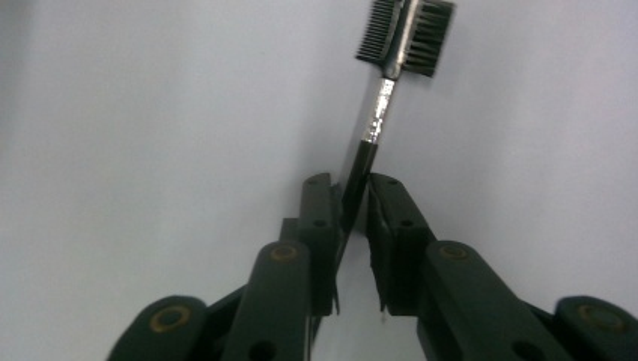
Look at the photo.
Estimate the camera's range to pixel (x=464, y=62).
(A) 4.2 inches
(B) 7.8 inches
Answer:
A
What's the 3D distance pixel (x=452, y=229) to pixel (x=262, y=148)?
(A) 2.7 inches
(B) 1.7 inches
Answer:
A
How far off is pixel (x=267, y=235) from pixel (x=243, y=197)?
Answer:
0.6 inches.
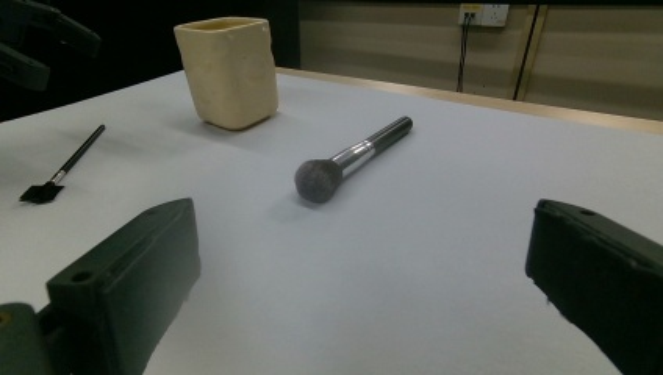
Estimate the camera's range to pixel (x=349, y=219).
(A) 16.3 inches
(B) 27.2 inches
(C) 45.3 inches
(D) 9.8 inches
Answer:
D
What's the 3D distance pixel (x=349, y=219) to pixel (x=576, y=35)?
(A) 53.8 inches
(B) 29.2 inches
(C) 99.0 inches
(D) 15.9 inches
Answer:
A
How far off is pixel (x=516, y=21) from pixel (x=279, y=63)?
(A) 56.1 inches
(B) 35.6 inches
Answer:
B
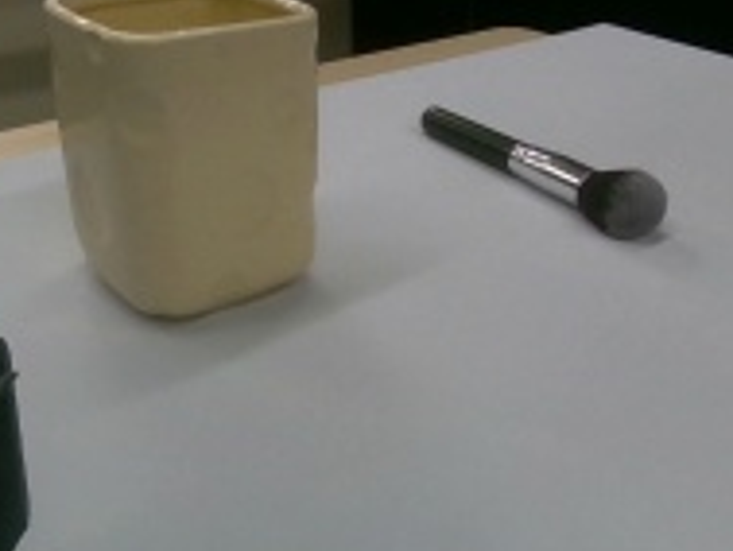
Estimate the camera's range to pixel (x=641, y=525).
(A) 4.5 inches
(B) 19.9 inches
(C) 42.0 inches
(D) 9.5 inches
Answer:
D
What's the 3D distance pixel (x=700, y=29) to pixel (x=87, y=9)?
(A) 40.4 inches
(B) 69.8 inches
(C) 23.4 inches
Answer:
A
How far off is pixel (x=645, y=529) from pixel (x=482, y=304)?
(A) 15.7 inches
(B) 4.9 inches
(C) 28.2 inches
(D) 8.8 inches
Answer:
B
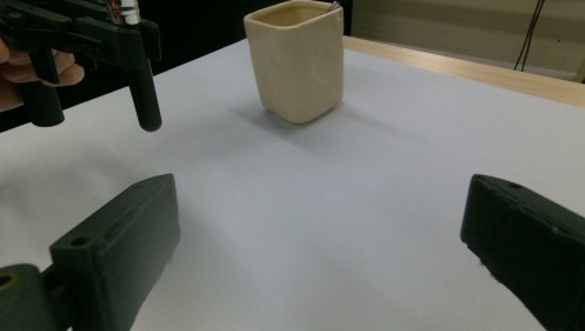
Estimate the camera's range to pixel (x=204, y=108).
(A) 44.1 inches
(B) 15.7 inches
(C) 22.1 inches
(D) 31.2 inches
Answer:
B
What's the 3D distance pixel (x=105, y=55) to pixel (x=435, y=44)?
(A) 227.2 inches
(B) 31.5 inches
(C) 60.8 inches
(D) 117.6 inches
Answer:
C
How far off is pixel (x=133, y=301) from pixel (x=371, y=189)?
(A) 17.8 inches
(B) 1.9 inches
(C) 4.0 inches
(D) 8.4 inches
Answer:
D
